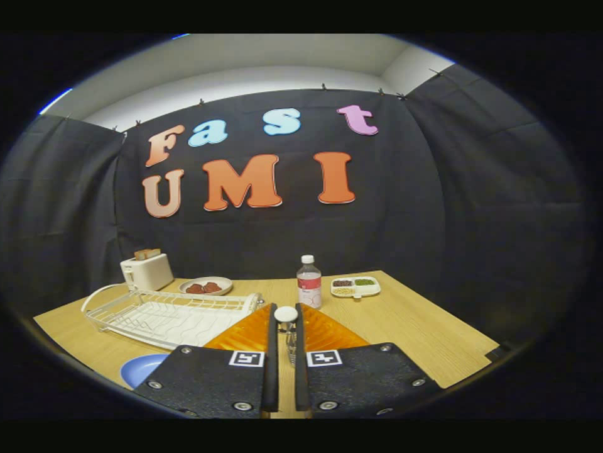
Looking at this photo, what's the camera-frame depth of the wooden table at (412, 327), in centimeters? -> 35.9 cm.
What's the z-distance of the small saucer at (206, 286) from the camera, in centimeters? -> 66.6 cm.
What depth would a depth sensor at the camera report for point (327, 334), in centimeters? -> 9.3 cm.
